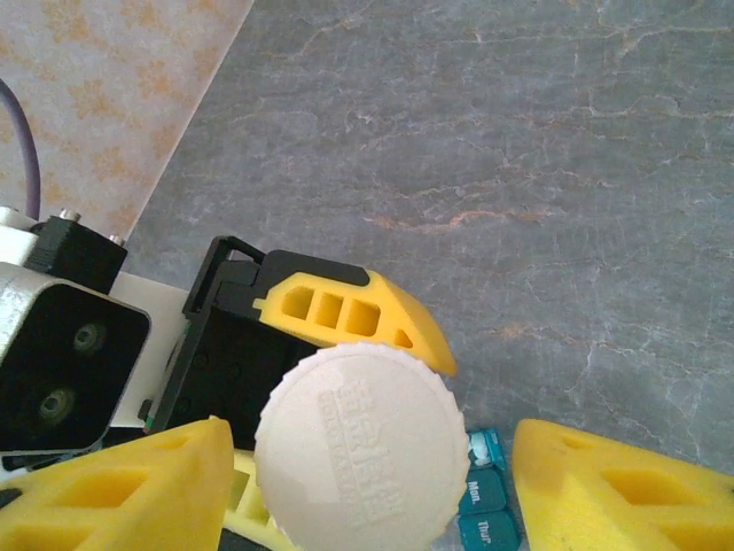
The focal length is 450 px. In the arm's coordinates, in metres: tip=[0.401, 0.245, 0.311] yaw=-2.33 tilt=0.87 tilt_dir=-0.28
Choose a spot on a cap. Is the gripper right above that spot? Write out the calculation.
Cap: pixel (362, 462)
Going straight down, the gripper lands at: (373, 440)
Gap right in the picture ≈ 0.005 m, ignoring height (the point only appears left of the landing spot because of the viewpoint)
Gap up in the picture ≈ -0.002 m
Picture right, in the arm's axes = (cos(yaw), sin(yaw)) = (cos(-2.33), sin(-2.33)) = (-0.688, -0.725)
Picture up, in the arm's axes = (-sin(yaw), cos(yaw)) = (0.725, -0.688)
Move = gap right × picture right + gap up × picture up = 0.005 × (-0.688, -0.725) + (-0.002) × (0.725, -0.688) = (-0.005, -0.002) m
Target = tip + move = (0.401, 0.245) + (-0.005, -0.002) = (0.396, 0.243) m
Length of the move = √((-0.005)² + (-0.002)²) = 0.005 m
Lined up (within 0.02 m)? 0.005 < 0.02, so yes
